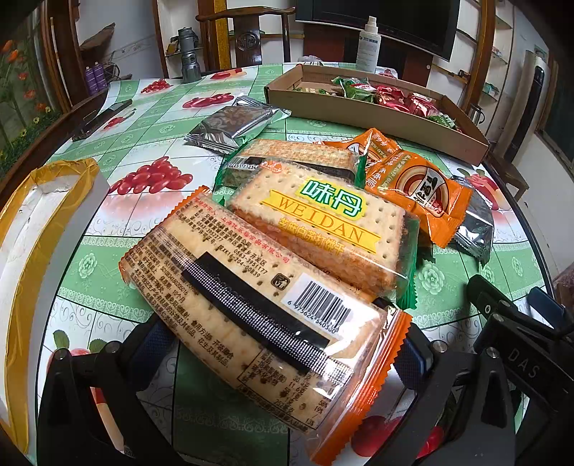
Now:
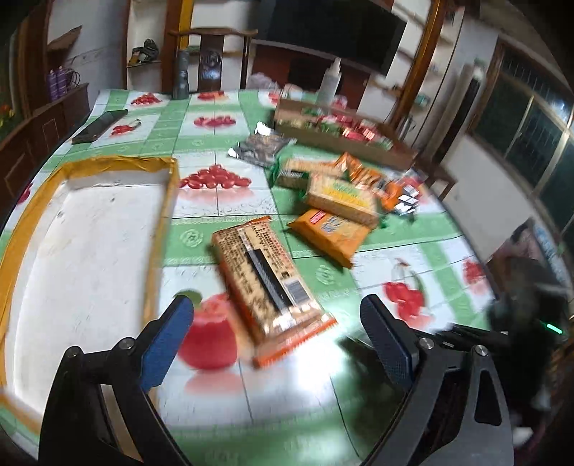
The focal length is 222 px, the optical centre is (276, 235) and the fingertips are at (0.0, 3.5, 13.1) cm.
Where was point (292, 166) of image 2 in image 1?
[256, 151]
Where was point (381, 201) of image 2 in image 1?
[423, 221]
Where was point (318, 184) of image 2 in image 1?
[266, 184]
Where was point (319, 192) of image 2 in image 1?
[257, 201]
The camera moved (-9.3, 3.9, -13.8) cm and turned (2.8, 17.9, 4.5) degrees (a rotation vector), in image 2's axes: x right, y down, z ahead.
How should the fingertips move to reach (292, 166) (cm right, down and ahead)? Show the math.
Match in image 1: (256, 151)
Lens distortion: small
Without the rotation = (256, 151) rotated by (-2.8, -17.9, -4.5) degrees = (176, 161)
Shift in x = 176 - 292 = -116 px
Pixels from centre = 176 - 276 = -100 px
Depth = (focal length * move right - pixels from centre * move ahead) / shift = (222 * (-9.3) - (-100) * (-13.8)) / (-116) = (-2064.6 - 1380) / (-116) = -3444.6 / (-116) = 29.7 cm
Right of the camera ~ 2.3 cm
Down from the camera ~ -9.6 cm
From the fingertips = (right, down, depth) - fingertips = (2.3, -9.6, 29.7) - (0.0, 3.5, 13.1) = (2.3, -13.1, 16.6) cm
Between the fingers? no
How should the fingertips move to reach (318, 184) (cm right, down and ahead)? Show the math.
Match in image 1: (266, 184)
Lens distortion: small
Without the rotation = (266, 184) rotated by (-2.8, -17.9, -4.5) degrees = (190, 196)
Shift in x = 190 - 318 = -128 px
Pixels from centre = 190 - 276 = -86 px
Depth = (focal length * move right - pixels from centre * move ahead) / shift = (222 * (-9.3) - (-86) * (-13.8)) / (-128) = (-2064.6 - 1186.8) / (-128) = -3251.4 / (-128) = 25.4 cm
Right of the camera ~ 5.0 cm
Down from the camera ~ -6.1 cm
From the fingertips = (right, down, depth) - fingertips = (5.0, -6.1, 25.4) - (0.0, 3.5, 13.1) = (5.0, -9.6, 12.3) cm
Between the fingers? no
